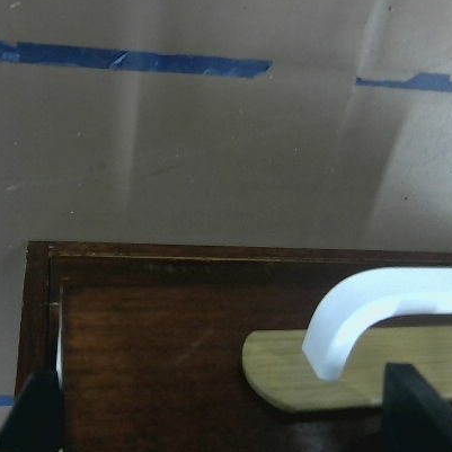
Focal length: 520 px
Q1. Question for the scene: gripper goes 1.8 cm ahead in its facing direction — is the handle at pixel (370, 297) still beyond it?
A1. Yes.

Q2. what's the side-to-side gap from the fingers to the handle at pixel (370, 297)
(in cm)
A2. 5.7 cm to the right.

